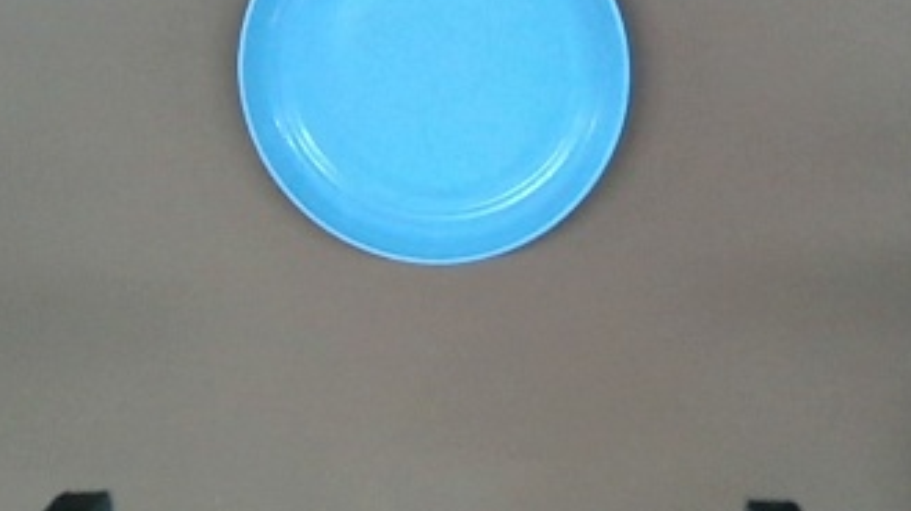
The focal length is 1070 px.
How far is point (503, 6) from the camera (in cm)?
55.4
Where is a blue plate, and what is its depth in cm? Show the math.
Location: (432, 48)
Endpoints: (238, 71), (628, 71)
Size in pixels = 628 - 238 = 390 px
Physical size ≈ 20.1 cm
Distance = focal length · physical size / size in pixels = 1070 · 20.1 / 390 = 55.1 cm
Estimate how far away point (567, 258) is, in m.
0.592
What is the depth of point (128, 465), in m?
0.629
